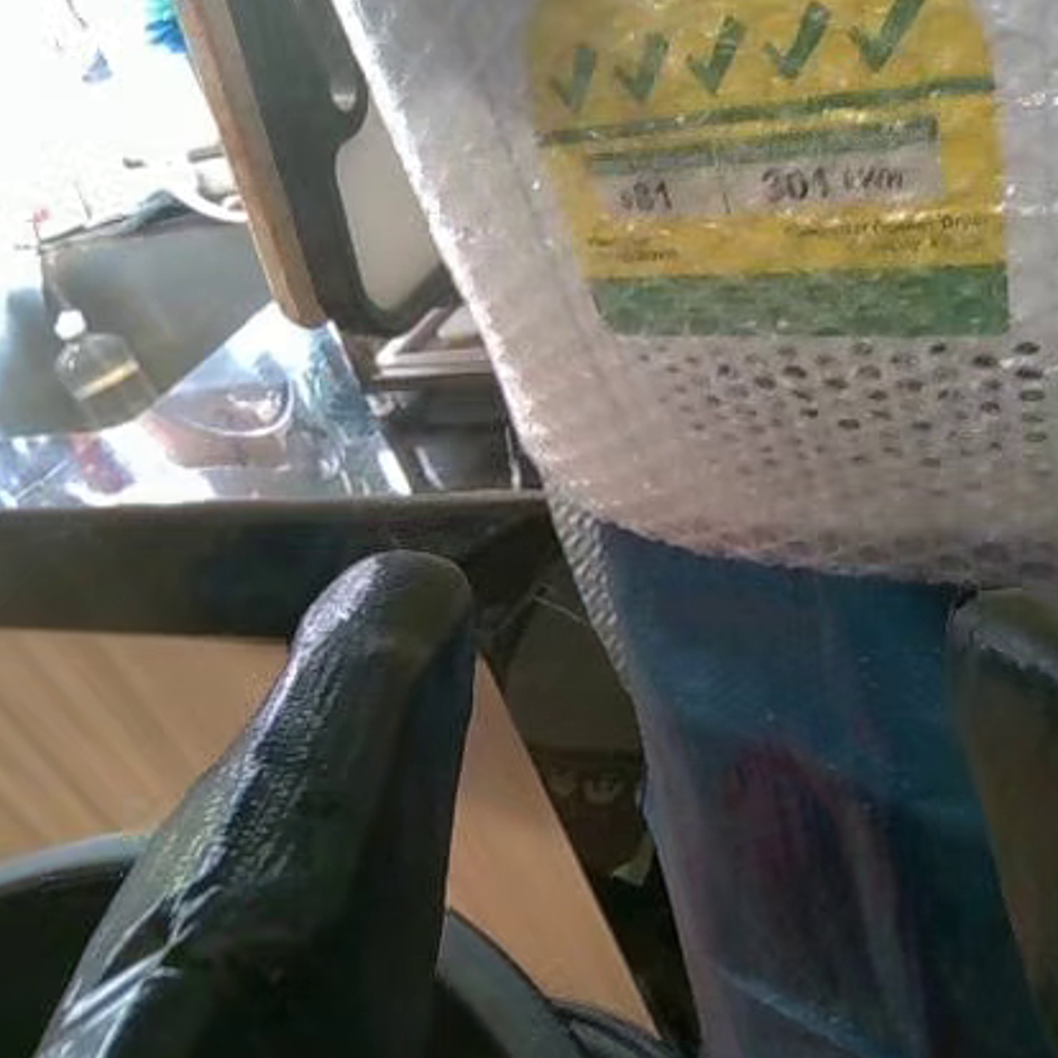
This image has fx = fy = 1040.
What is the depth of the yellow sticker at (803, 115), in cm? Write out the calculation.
Real size ≈ 7.9 cm
Edge pixels: (535, 115), (997, 115)
Size in the image = 997 - 535 = 462 px
Depth = focal length × real size / size in the image = 1040 × 7.9 / 462 = 17.8 cm
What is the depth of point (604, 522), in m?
0.29
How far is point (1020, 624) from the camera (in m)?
0.09
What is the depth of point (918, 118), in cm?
15.9
